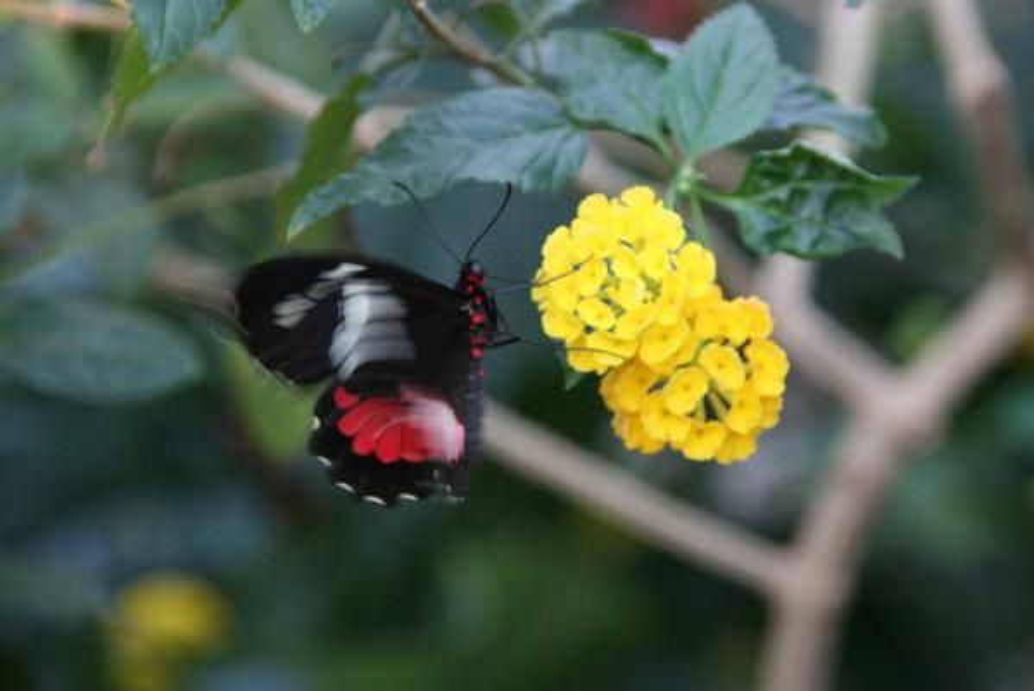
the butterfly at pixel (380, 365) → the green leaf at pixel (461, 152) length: 4.1 cm.
